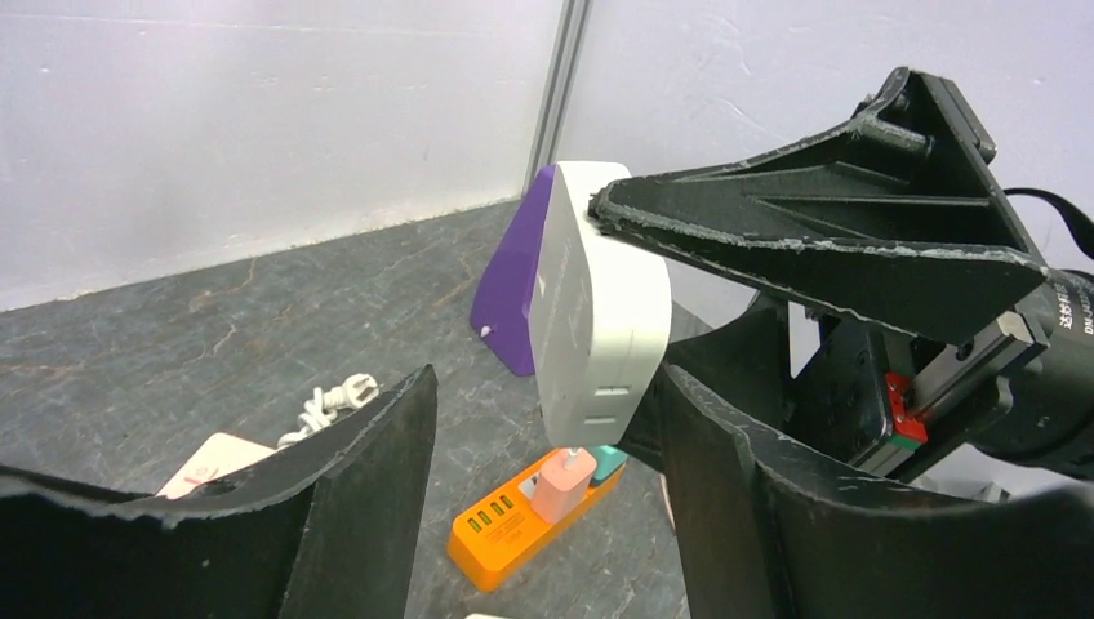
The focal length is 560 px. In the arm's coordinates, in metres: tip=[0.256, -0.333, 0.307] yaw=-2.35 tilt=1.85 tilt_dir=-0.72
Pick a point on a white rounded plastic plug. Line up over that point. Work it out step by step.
White rounded plastic plug: at (600, 311)
Spot straight below the gripper: (548, 380)
Offset right in the picture ≈ 0.003 m
Offset up in the picture ≈ -0.023 m, after correcting for the viewing angle (in raw pixels, the point is above the landing spot)
Picture right, in the arm's axes = (cos(yaw), sin(yaw)) = (cos(-2.35), sin(-2.35)) = (-0.703, -0.711)
Picture up, in the arm's axes = (-sin(yaw), cos(yaw)) = (0.711, -0.703)
Move = offset right · picture right + offset up · picture up = 0.003 · (-0.703, -0.711) + (-0.023) · (0.711, -0.703) = (-0.018, 0.014) m
New position = tip + move = (0.256, -0.333) + (-0.018, 0.014) = (0.238, -0.319) m
Length of the move = √((-0.018)² + 0.014²) = 0.023 m
Lined up already (within 0.02 m)? 0.023 ≥ 0.02, so no
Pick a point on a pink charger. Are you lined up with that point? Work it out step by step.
Pink charger: at (564, 481)
Spot straight below the gripper: (548, 380)
Offset right in the picture ≈ 0.056 m
Offset up in the picture ≈ 0.145 m, after correcting for the viewing angle (in raw pixels, the point is below the landing spot)
Picture right, in the arm's axes = (cos(yaw), sin(yaw)) = (cos(-2.35), sin(-2.35)) = (-0.703, -0.711)
Picture up, in the arm's axes = (-sin(yaw), cos(yaw)) = (0.711, -0.703)
Move = offset right · picture right + offset up · picture up = 0.056 · (-0.703, -0.711) + 0.145 · (0.711, -0.703) = (0.064, -0.142) m
New position = tip + move = (0.256, -0.333) + (0.064, -0.142) = (0.320, -0.475) m
Length of the move = √(0.064² + (-0.142)²) = 0.156 m
Lined up (within 0.02 m)? 0.156 ≥ 0.02, so no
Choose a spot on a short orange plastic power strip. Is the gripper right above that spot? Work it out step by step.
Short orange plastic power strip: at (510, 529)
Spot straight below the gripper: (548, 380)
Offset right in the picture ≈ 0.025 m, after correcting for the viewing angle (in raw pixels, the point is left of the landing spot)
Offset up in the picture ≈ 0.131 m, after correcting for the viewing angle (in raw pixels, the point is below the landing spot)
Picture right, in the arm's axes = (cos(yaw), sin(yaw)) = (cos(-2.35), sin(-2.35)) = (-0.703, -0.711)
Picture up, in the arm's axes = (-sin(yaw), cos(yaw)) = (0.711, -0.703)
Move = offset right · picture right + offset up · picture up = 0.025 · (-0.703, -0.711) + 0.131 · (0.711, -0.703) = (0.076, -0.110) m
New position = tip + move = (0.256, -0.333) + (0.076, -0.110) = (0.332, -0.443) m
Length of the move = √(0.076² + (-0.110)²) = 0.134 m
Lined up (within 0.02 m)? 0.134 ≥ 0.02, so no
